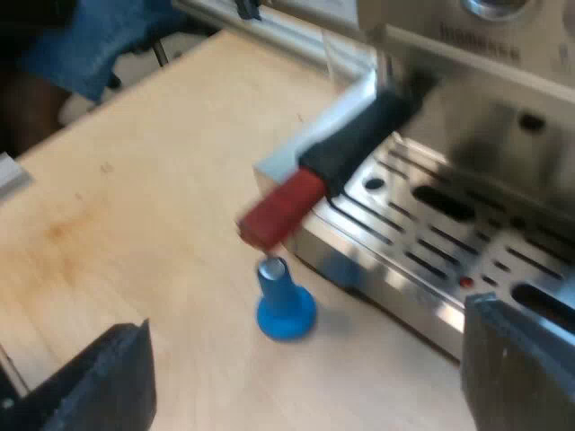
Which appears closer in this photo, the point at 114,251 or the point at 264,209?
the point at 264,209

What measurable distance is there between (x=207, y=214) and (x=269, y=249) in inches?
11.45

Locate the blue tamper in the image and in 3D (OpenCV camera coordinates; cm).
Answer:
(283, 301), at (-0.9, 5.9, 42.5)

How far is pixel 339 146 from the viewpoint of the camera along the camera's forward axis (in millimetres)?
294

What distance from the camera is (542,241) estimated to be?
1.334 ft

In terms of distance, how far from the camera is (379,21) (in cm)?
27.7

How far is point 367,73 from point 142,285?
0.309 meters

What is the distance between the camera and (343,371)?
1.389 ft

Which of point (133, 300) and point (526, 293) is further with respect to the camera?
point (133, 300)

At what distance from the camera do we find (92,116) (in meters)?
0.690

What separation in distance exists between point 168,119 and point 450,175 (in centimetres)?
35.8

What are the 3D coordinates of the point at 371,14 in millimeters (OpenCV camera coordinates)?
(38, -106, 277)

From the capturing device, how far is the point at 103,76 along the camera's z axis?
52.81 inches

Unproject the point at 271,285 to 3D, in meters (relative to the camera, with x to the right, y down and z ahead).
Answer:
(-0.018, 0.045, 0.408)

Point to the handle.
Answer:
(359,135)

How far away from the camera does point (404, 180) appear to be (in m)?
0.464

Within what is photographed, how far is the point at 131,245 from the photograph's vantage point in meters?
0.540

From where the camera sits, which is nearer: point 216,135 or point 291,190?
point 291,190
